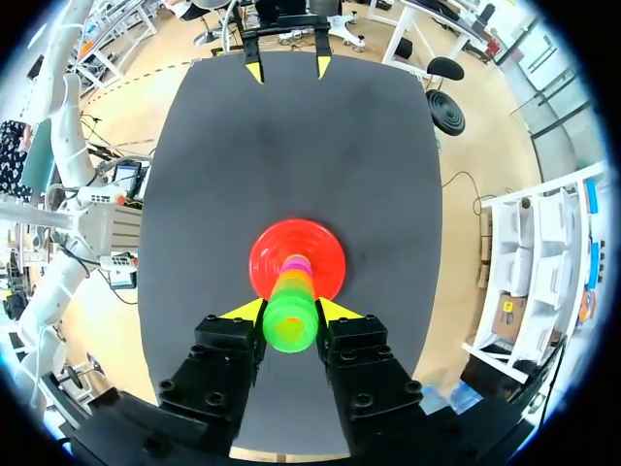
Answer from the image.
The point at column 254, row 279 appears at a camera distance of 0.343 meters.
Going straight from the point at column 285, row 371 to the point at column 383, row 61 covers 2.000 meters.
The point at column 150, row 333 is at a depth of 0.362 meters.
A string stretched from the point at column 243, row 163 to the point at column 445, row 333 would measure 1.602 meters.
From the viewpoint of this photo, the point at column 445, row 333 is 1.038 meters away.
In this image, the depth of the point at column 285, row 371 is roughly 0.347 meters.
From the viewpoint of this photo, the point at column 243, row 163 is 0.385 meters away.
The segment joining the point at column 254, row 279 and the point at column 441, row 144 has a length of 1.567 meters.
